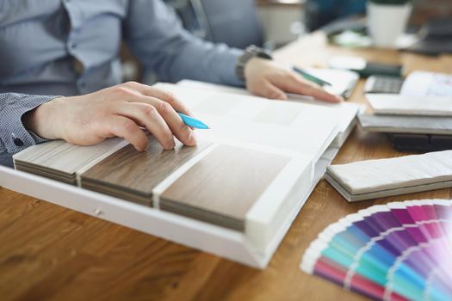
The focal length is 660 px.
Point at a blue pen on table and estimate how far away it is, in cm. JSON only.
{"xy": [311, 76], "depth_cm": 123.8}
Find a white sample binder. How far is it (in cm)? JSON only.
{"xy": [337, 107], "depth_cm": 110.1}
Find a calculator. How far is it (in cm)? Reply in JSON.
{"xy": [383, 84], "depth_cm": 127.0}
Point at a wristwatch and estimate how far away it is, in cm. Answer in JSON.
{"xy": [249, 56], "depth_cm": 128.1}
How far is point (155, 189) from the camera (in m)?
0.84
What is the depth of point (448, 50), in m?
1.58
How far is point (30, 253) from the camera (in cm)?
83.3
